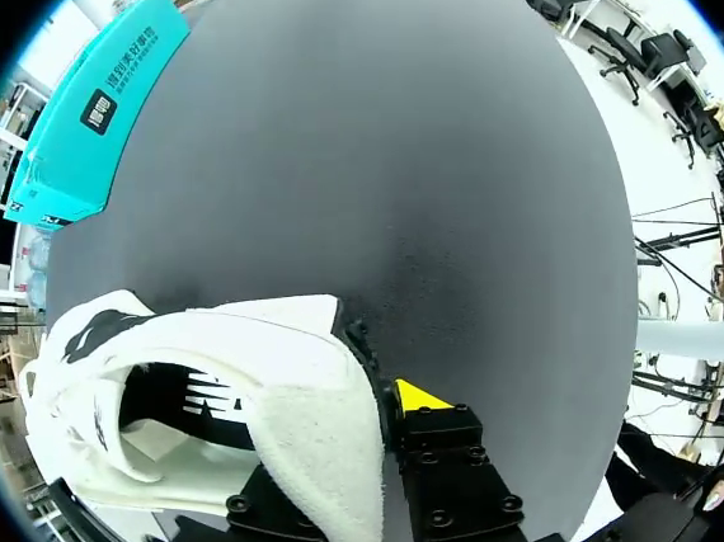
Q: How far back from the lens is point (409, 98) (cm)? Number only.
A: 22.5
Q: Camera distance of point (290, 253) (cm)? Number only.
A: 21.4
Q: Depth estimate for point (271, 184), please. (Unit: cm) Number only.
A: 22.1
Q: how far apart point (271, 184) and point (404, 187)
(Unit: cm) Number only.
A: 11.7
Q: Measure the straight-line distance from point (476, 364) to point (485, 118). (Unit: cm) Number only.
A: 23.6
